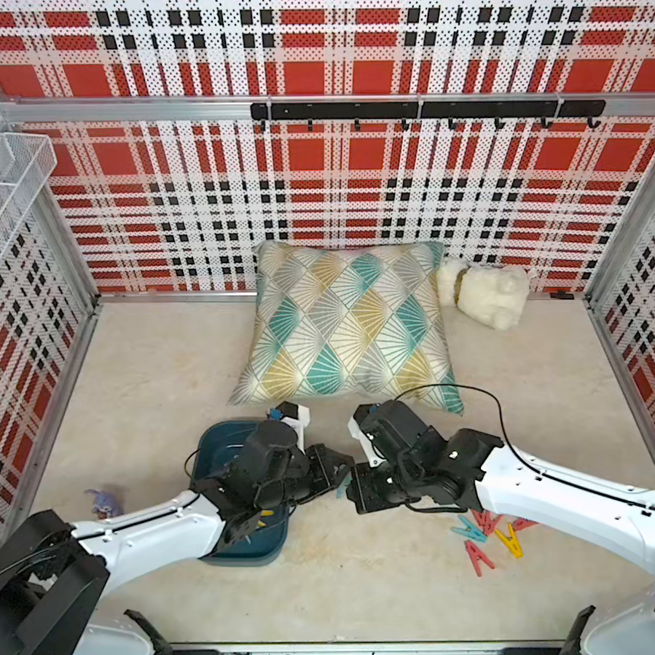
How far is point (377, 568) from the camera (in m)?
0.845
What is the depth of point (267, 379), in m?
0.951
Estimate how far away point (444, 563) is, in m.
0.851
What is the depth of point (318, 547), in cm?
86.8
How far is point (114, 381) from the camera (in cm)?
108.7
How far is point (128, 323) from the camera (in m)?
1.195
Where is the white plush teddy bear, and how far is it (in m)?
(484, 298), 1.125 m
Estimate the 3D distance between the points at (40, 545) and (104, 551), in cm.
5.3
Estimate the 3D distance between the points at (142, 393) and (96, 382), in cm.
10.0
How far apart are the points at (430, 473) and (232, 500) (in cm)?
24.7
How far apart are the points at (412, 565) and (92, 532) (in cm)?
54.8
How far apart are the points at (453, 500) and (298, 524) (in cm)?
38.4
